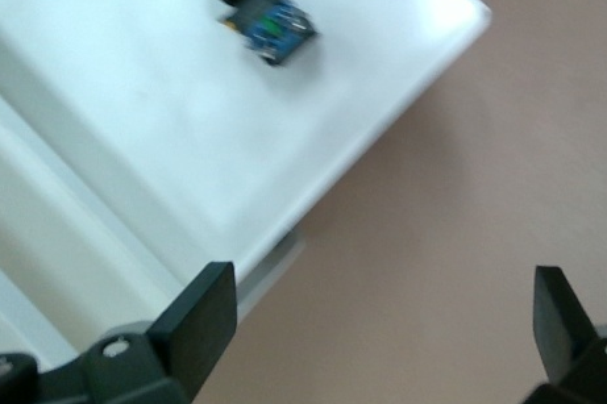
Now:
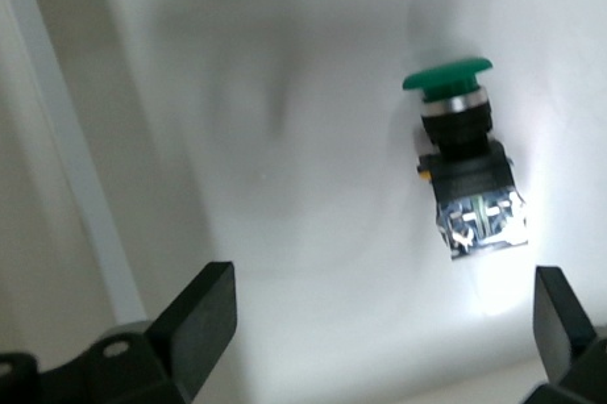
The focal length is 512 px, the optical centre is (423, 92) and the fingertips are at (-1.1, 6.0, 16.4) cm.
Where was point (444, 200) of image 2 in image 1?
[246, 32]
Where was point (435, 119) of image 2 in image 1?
out of view
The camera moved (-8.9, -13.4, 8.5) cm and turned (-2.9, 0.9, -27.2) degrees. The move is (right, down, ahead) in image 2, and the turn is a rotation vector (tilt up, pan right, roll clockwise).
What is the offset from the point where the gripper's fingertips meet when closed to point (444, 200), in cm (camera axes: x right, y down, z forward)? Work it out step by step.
Same point in image 1: (246, 32)
Lens distortion: small
Corrected for the turn = (246, 32) rotated by (2.9, -0.9, 27.2) degrees = (289, -72)
Parallax in y = -72 - 200 = -272 px
Pixels from centre = -72 - 92 = -164 px
Depth = (focal length · move down - pixels from centre · move ahead) / parallax = (512 · (-13.4) - (-164) · 8.5) / (-272) = (-6860.8 - (-1394)) / (-272) = -5466.8 / (-272) = 20.1 cm
Right of the camera = (x - centre x) · depth / focal length = (444 - 423) · 20.1 / 512 = 0.8 cm
Down from the camera = (y - centre y) · depth / focal length = (200 - 92) · 20.1 / 512 = 4.2 cm
Offset = (right, down, depth) - fingertips = (0.8, 4.2, 20.1) - (-1.1, 6.0, 16.4) = (1.9, -1.8, 3.7) cm
Would closing now pinch that exact spot? no
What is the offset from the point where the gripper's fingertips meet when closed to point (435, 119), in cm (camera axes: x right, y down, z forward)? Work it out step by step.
Same point in image 1: out of view, so can't triangulate
Estimated depth ≈ 21.2 cm
Right of the camera = (x - centre x) · depth / focal length = (435 - 423) · 21.2 / 512 = 0.5 cm
Down from the camera = (y - centre y) · depth / focal length = (119 - 92) · 21.2 / 512 = 1.1 cm
Offset = (right, down, depth) - fingertips = (0.5, 1.1, 21.2) - (-1.1, 6.0, 16.4) = (1.6, -4.9, 4.8) cm
Would closing now pinch that exact spot? no
